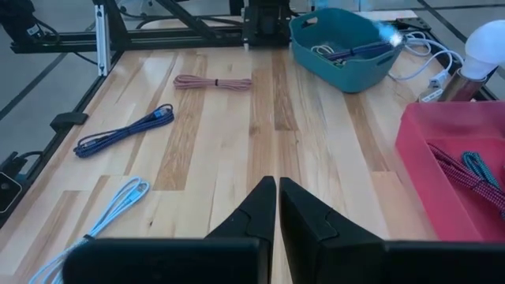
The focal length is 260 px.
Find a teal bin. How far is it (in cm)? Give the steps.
Location: (342, 31)
Edge pixels: (295, 18), (386, 74)
Size in the image = sqrt((386 - 295)**2 + (74 - 18)**2) = 107 px
True size ~ 21.8 cm
Distance from the camera = focal length * true size / size in the image = 260 * 21.8 / 107 = 53.0 cm
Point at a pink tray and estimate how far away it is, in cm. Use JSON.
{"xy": [461, 126], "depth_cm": 38.9}
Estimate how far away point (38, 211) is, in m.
0.348
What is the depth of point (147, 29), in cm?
67.1
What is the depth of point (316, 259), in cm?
6.1
